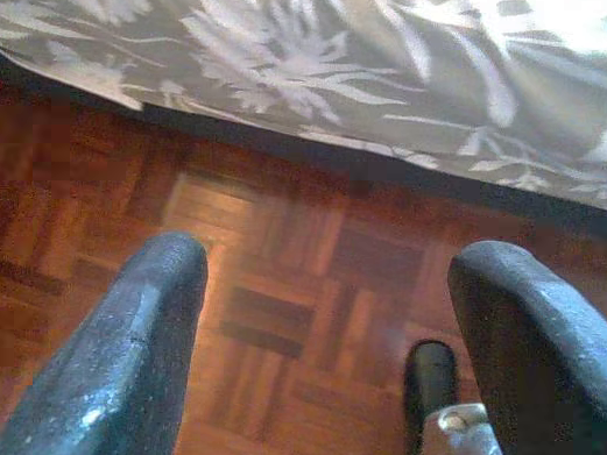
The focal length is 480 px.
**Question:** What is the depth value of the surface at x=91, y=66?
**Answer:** 0.509 meters

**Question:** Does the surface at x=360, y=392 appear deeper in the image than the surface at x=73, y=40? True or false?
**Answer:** True

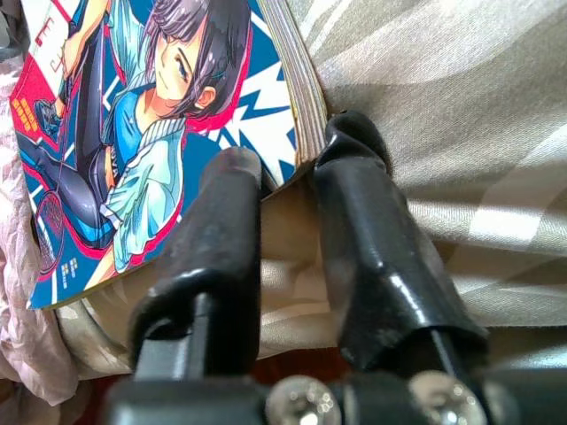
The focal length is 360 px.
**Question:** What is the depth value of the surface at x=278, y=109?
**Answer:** 0.099 meters

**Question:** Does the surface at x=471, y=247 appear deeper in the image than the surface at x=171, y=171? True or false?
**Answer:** False

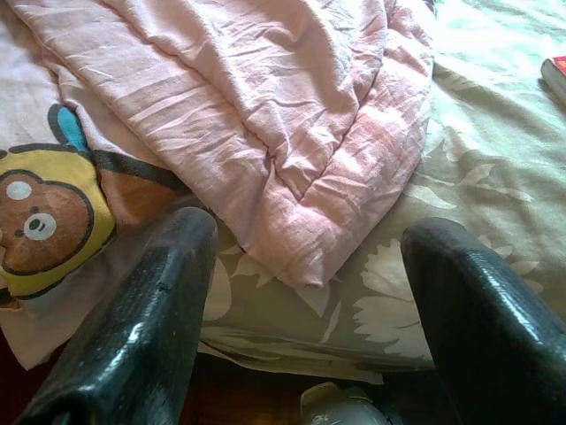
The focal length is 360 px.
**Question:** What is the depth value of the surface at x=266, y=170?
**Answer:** 0.209 meters

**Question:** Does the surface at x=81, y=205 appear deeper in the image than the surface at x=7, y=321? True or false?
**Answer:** False

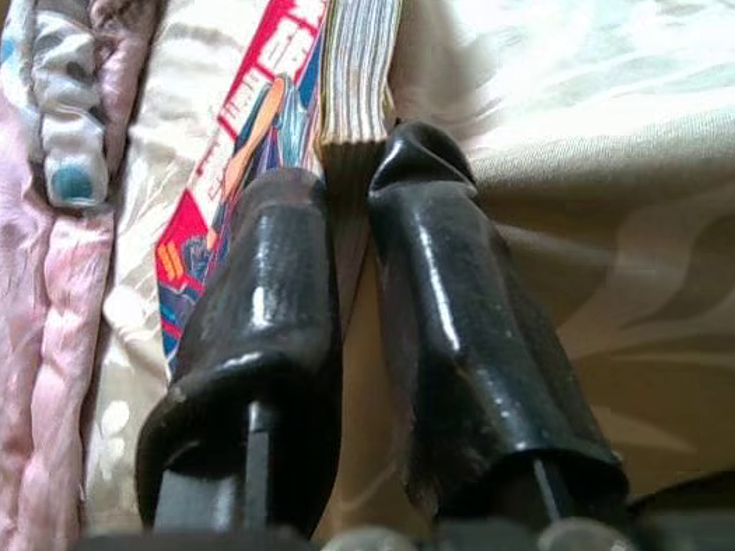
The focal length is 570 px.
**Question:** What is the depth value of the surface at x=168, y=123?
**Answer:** 0.357 meters

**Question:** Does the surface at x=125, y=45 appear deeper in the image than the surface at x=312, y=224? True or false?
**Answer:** True

